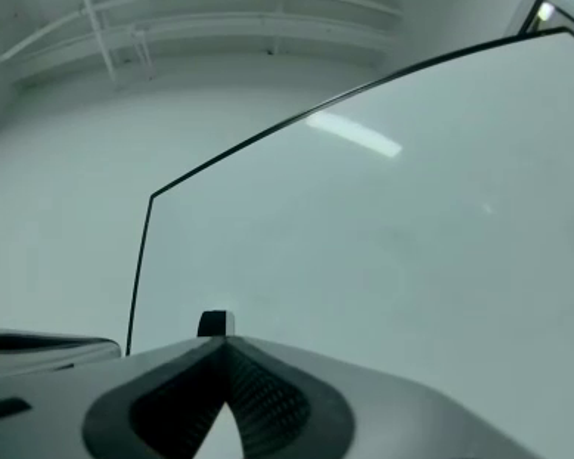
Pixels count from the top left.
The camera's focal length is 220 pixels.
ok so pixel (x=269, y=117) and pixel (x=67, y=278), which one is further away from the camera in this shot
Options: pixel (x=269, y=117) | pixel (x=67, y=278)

pixel (x=269, y=117)

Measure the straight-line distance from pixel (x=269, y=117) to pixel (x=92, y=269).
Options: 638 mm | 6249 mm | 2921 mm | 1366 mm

1366 mm

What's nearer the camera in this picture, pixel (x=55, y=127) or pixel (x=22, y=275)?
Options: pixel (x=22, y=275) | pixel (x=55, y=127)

pixel (x=22, y=275)

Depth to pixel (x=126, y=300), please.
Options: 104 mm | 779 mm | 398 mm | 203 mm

779 mm

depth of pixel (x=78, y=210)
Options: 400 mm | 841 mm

841 mm

